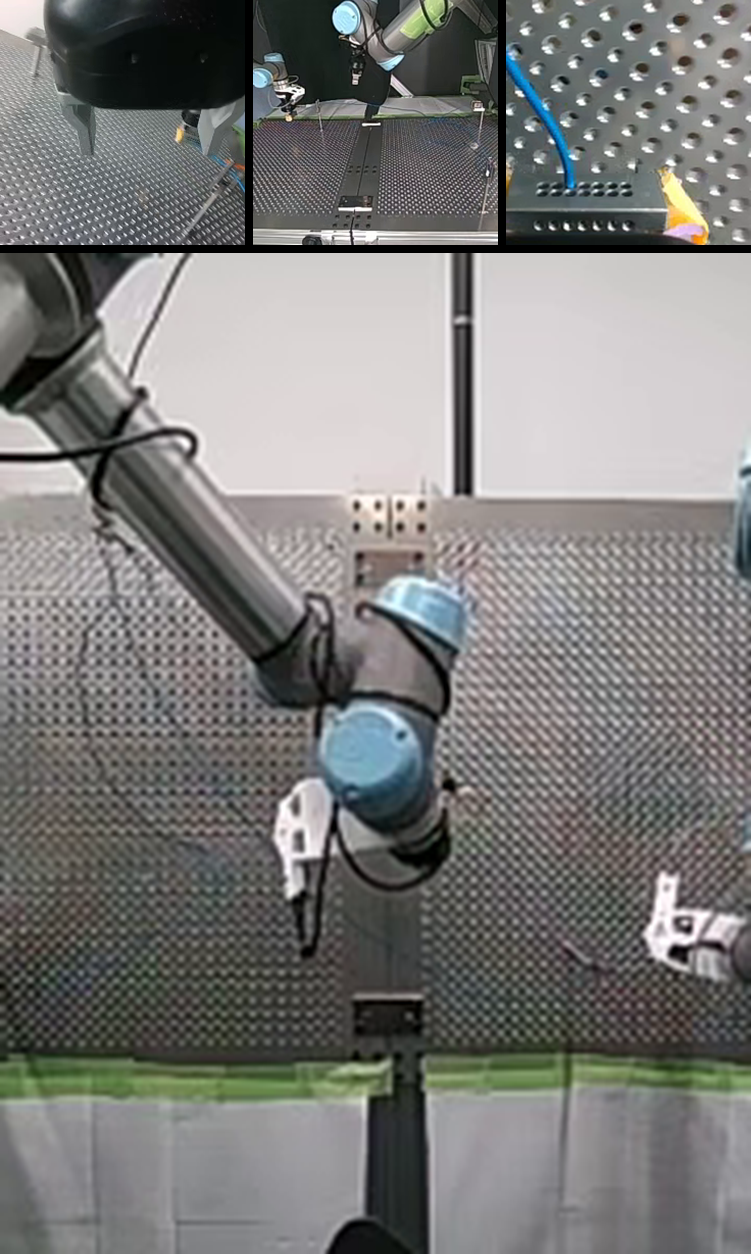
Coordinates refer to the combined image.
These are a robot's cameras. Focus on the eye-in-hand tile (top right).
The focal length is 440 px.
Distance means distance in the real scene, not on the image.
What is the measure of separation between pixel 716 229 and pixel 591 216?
155 mm

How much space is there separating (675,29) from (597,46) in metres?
0.037

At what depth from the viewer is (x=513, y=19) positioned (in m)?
0.209

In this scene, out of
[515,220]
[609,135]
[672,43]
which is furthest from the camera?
[609,135]

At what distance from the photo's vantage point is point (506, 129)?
0.237 m

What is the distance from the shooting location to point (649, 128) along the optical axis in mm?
227

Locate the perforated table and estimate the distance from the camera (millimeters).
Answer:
(738, 85), 214 millimeters

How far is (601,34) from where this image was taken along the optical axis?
20.9 cm

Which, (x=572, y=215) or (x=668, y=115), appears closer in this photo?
(x=572, y=215)

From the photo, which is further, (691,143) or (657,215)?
(691,143)

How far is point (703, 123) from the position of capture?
8.82 inches

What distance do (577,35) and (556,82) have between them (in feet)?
0.093

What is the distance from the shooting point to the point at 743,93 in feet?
0.708

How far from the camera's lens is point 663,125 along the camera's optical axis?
0.228m

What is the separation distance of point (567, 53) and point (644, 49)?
3.8cm

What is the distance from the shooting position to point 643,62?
0.213 m

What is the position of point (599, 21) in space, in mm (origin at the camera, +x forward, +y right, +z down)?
(206, -14, -47)

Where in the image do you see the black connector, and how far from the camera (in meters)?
(585,216), 0.110 meters

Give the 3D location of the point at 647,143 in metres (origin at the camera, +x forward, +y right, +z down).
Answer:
(0.233, 0.010, 0.011)
